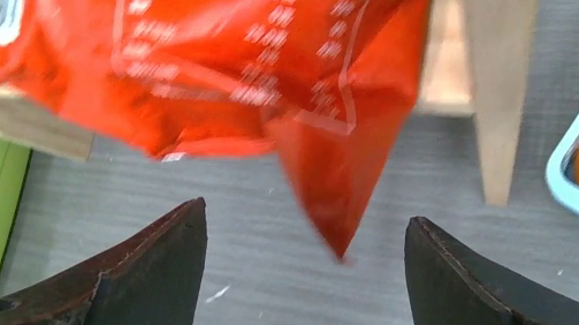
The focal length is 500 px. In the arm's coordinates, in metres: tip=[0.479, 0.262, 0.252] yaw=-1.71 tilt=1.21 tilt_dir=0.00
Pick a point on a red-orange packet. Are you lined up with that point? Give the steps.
Red-orange packet: pixel (221, 19)
Going straight down, the gripper lands at: (304, 228)
Gap right in the picture ≈ -0.007 m
Gap up in the picture ≈ 0.051 m
Picture right, in the arm's axes = (cos(yaw), sin(yaw)) = (cos(-1.71), sin(-1.71)) = (-0.139, -0.990)
Picture up, in the arm's axes = (-sin(yaw), cos(yaw)) = (0.990, -0.139)
Move = gap right · picture right + gap up · picture up = -0.007 · (-0.139, -0.990) + 0.051 · (0.990, -0.139) = (0.051, 0.000) m
New position = tip + move = (0.479, 0.262) + (0.051, 0.000) = (0.530, 0.262) m
Distance to move = √(0.051² + 0.000²) = 0.051 m
Lined up (within 0.02 m)? 0.051 ≥ 0.02, so no
